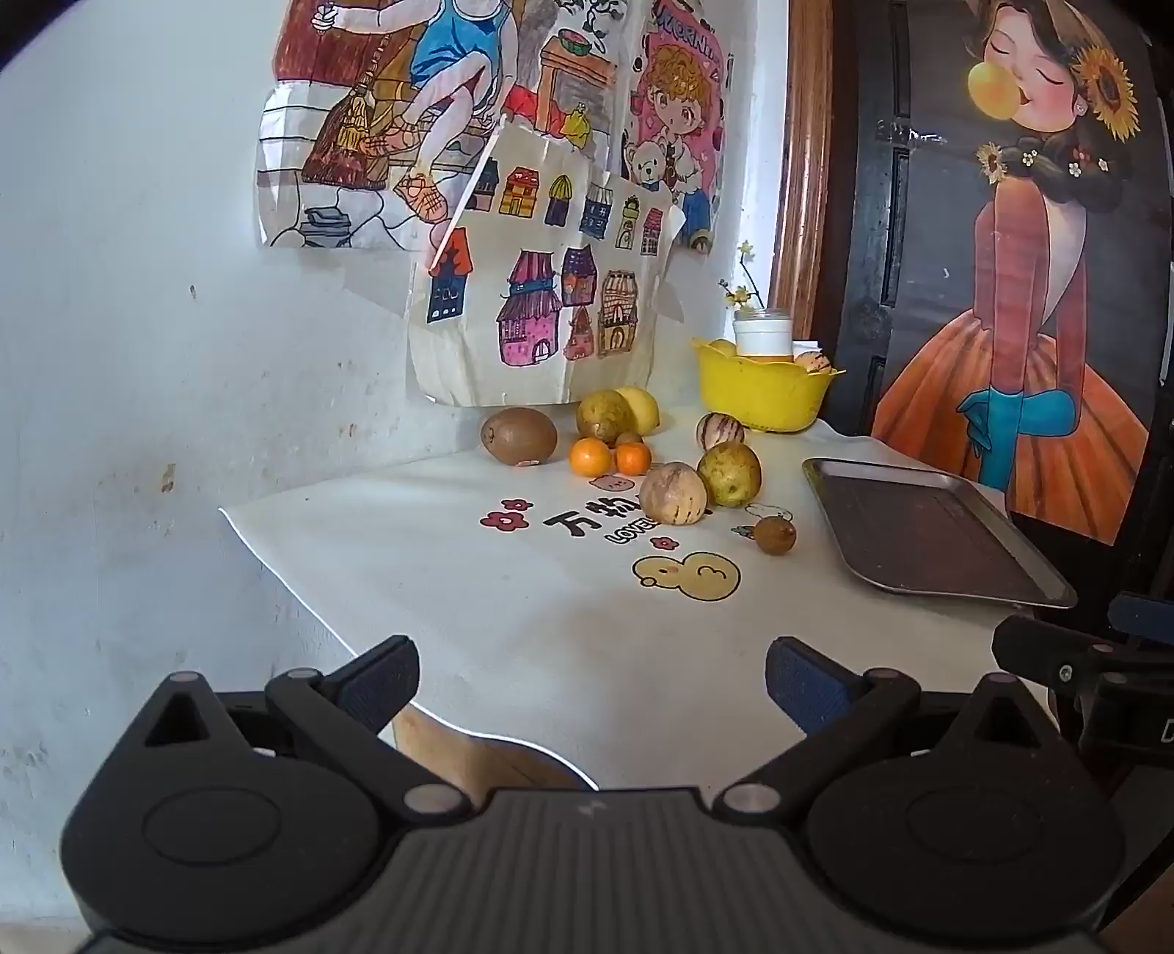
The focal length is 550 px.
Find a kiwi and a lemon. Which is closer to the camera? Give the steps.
Kiwi: at (519, 435), depth ≈ 43.8 cm
Lemon: at (640, 409), depth ≈ 57.5 cm
Depths: 43.8 < 57.5
Closer to the camera: kiwi
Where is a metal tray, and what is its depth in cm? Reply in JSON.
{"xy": [925, 529], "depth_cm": 42.2}
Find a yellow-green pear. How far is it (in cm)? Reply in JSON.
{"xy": [729, 473], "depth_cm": 40.0}
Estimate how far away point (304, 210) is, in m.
0.287
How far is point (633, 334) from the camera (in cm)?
62.2
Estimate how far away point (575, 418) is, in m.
0.585
